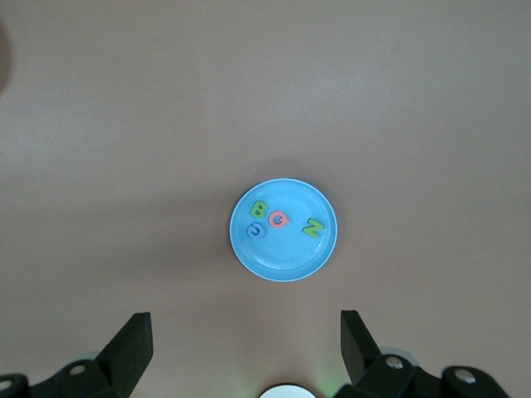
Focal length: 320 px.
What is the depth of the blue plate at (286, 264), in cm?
58.7
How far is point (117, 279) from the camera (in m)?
0.640
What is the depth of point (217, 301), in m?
0.646
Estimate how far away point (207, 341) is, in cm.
66.4
